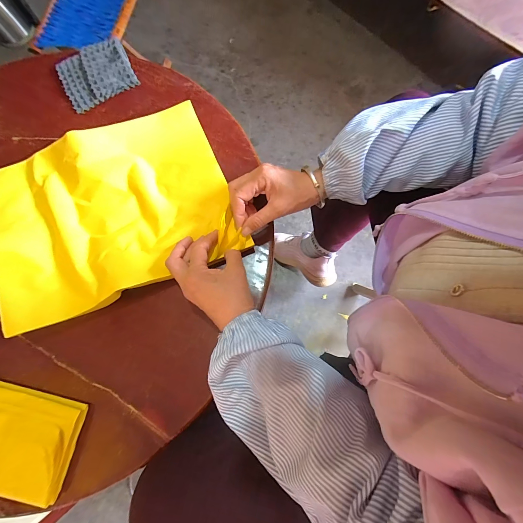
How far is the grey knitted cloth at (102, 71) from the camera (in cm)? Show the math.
Endpoints: (63, 90), (128, 57)
Physical size: about 13.4 cm
Size in the image = sqrt((128 - 63)^2 + (90 - 57)^2) = 73 px
Focal length: about 260 px
Depth = focal length * physical size / size in the image = 260 * 13.4 / 73 = 47.7 cm
